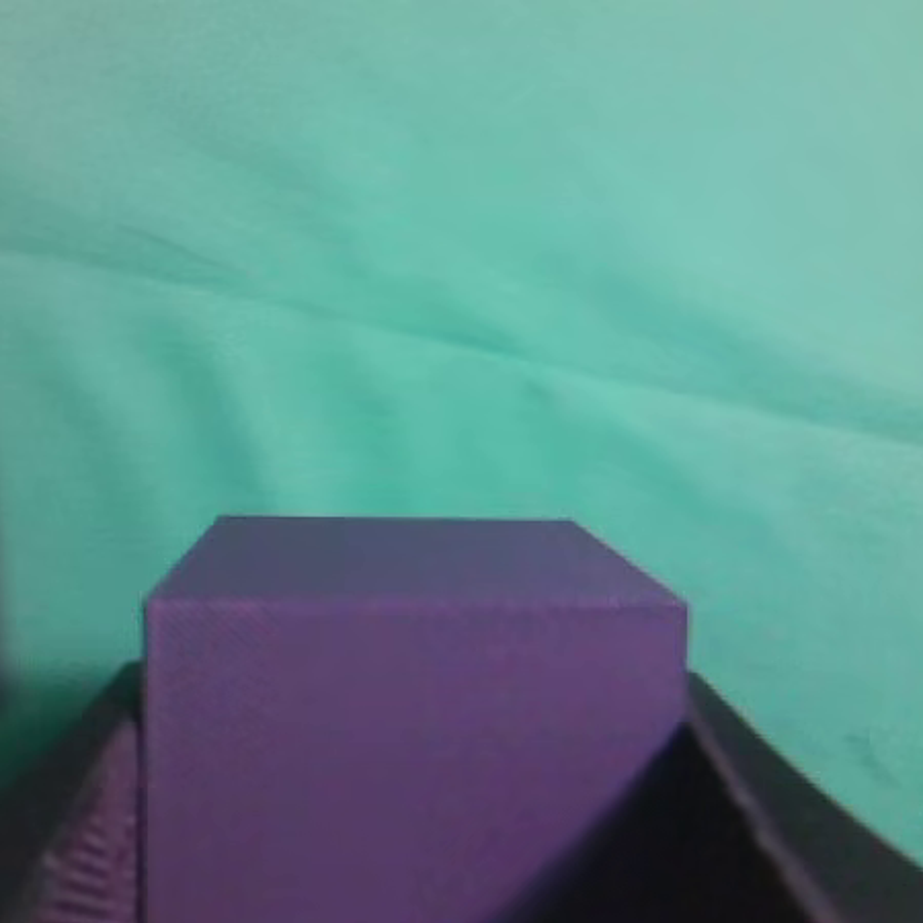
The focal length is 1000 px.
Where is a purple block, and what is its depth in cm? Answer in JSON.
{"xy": [398, 708], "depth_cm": 10.1}
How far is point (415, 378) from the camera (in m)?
0.248
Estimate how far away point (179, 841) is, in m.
0.100
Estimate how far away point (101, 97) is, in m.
0.242
